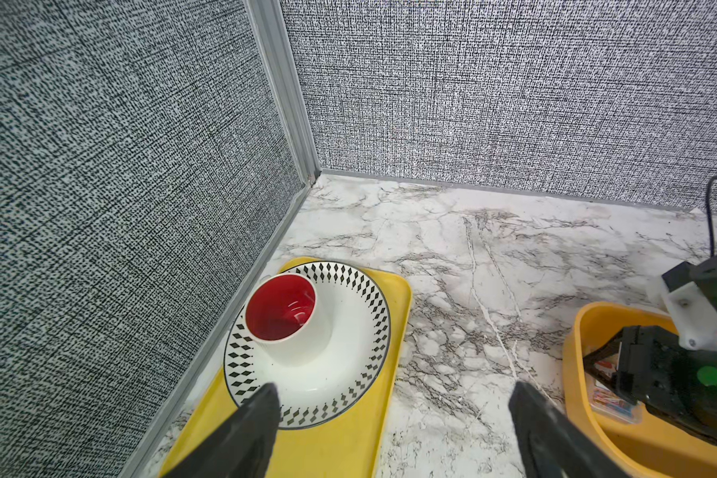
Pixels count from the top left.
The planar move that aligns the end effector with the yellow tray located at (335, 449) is 5.9 cm to the left and 22.4 cm down.
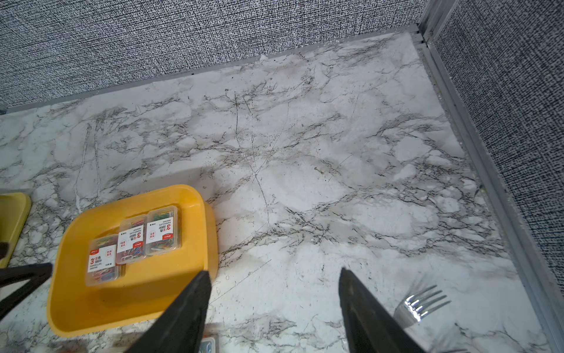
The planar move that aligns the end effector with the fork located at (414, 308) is 18.7 cm to the right and 18.5 cm down.
